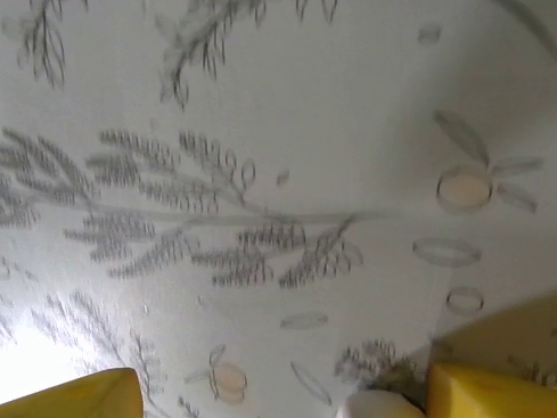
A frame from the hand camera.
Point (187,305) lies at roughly 0.10 metres from the camera.
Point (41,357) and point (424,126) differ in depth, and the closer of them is point (424,126).
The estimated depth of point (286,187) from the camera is 0.08 metres.
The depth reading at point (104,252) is 0.11 metres.
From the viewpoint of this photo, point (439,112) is 0.07 metres away.
